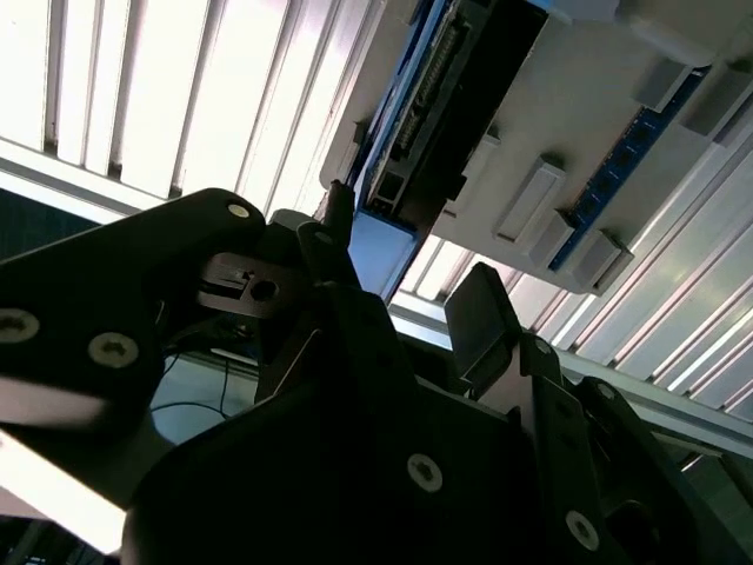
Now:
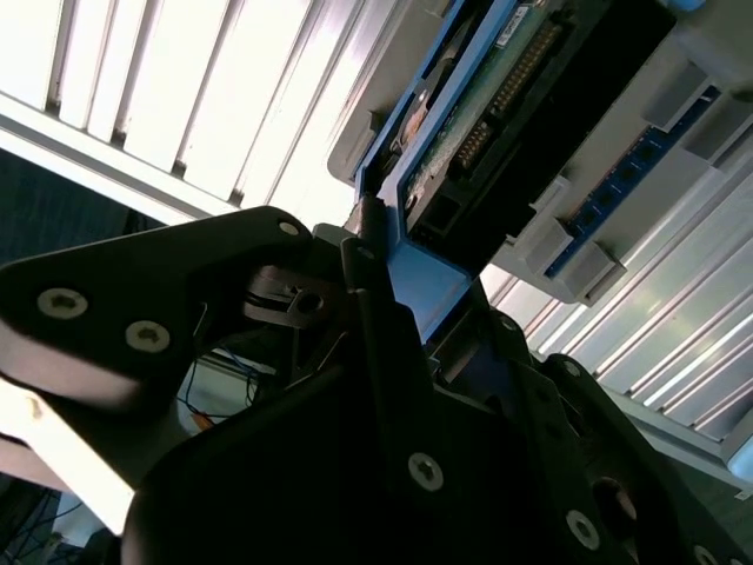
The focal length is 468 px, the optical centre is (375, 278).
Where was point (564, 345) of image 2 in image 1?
[578, 335]
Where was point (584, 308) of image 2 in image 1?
[593, 298]
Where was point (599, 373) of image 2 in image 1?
[617, 361]
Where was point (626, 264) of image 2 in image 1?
[633, 249]
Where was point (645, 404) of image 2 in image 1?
[669, 389]
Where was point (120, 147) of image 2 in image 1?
[117, 179]
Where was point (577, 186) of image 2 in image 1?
[574, 176]
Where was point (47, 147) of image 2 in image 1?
[49, 185]
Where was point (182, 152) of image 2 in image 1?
[178, 177]
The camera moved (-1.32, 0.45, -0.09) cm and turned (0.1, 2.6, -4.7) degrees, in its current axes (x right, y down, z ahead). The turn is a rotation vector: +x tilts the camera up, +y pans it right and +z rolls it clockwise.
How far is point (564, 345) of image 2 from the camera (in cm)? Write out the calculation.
In image 1: (578, 335)
Lens distortion: small
With the camera's turn undone = (578, 335) rotated by (-0.1, -2.6, 4.7) degrees = (548, 350)
Disparity in x = 548 - 564 = -16 px
Pixels from centre = 548 - 375 = 173 px
Depth = (focal length × move right - pixels from centre × move ahead) / disparity = (468 × (-1.32) - 173 × (-0.09)) / (-16) = (-617.76 - (-15.57)) / (-16) = -602.19 / (-16) = 37.6 cm
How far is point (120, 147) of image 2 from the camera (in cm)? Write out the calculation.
In image 1: (117, 179)
Lens distortion: small
With the camera's turn undone = (117, 179) rotated by (-0.1, -2.6, 4.7) degrees = (98, 155)
Disparity in x = 98 - 120 = -22 px
Pixels from centre = 98 - 375 = -277 px
Depth = (focal length × move right - pixels from centre × move ahead) / disparity = (468 × (-1.32) - (-277) × (-0.09)) / (-22) = (-617.76 - 24.93) / (-22) = -642.69 / (-22) = 29.2 cm
